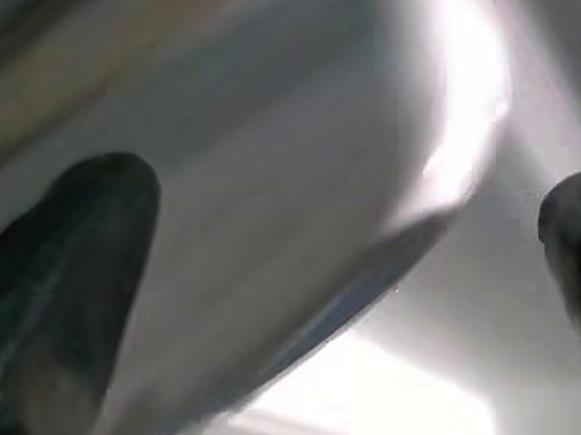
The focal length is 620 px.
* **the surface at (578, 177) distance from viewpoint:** 9.2 cm
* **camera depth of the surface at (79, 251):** 7.6 cm
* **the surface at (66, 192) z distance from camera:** 7.9 cm
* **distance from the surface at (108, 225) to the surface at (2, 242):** 1.4 cm
